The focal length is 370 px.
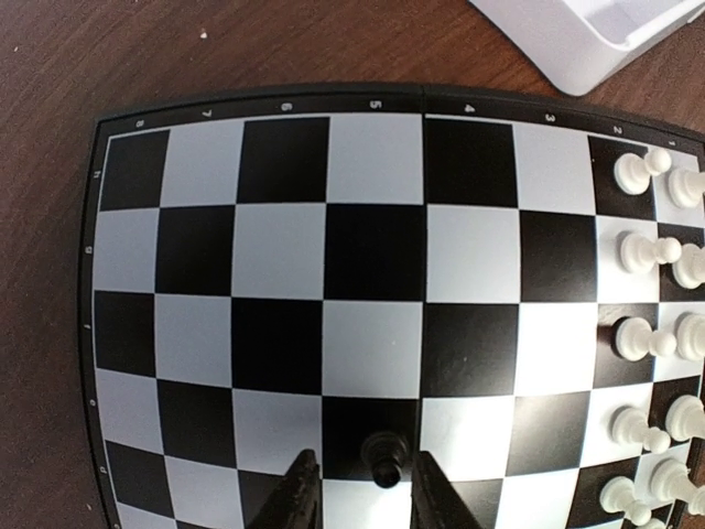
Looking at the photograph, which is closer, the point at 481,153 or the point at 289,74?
the point at 481,153

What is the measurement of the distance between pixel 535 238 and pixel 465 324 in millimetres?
38

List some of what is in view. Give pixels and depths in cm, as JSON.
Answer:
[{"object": "black pawn", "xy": [384, 460], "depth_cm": 10.5}]

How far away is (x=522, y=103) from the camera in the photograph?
0.387 feet

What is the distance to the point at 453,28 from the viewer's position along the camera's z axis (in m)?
0.137

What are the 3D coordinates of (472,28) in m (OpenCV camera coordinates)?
(0.049, -0.110, 0.136)

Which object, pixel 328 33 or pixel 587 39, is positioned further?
pixel 328 33

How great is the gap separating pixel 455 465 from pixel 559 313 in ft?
0.207

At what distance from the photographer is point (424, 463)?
0.272ft

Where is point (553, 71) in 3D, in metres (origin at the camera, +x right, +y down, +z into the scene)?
(0.080, -0.086, 0.126)

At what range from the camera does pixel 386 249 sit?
4.64 inches

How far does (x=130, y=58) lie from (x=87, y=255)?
0.105 metres

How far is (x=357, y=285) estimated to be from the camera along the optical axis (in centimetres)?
11.8

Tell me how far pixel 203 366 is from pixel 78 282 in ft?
0.222

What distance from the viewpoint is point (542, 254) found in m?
0.115

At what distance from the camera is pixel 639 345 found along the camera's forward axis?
0.341 ft

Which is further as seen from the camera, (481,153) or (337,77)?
(337,77)

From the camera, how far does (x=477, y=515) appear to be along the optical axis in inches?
4.44
